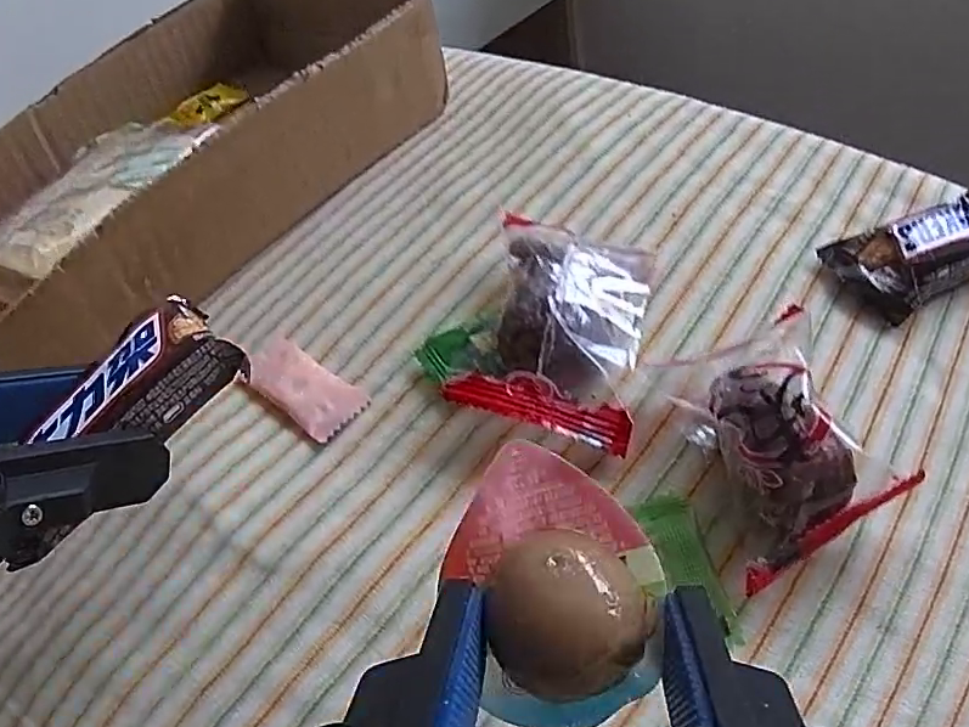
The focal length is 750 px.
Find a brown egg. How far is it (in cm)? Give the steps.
Position in the image: (570, 620)
Edges: (510, 546), (614, 683)
Apparent size = sqrt((614 - 510)^2 + (683 - 546)^2) = 172 px
Real size ≈ 2.7 cm
Depth = focal length * real size / apparent size = 750 * 2.7 / 172 = 11.8 cm
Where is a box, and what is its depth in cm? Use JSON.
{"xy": [341, 60], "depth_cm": 25.8}
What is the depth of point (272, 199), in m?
0.272
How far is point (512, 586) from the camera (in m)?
0.114
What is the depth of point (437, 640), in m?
0.100
